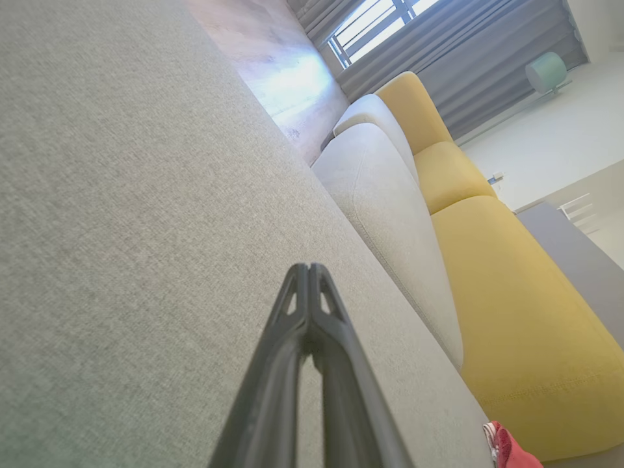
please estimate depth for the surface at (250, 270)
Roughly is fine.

~21 cm

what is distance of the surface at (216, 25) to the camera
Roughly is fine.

~140 cm

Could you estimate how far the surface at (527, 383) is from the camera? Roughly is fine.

~72 cm

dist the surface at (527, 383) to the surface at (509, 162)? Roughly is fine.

~203 cm

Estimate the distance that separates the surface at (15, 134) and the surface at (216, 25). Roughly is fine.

~156 cm

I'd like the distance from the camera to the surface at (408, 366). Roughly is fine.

~33 cm

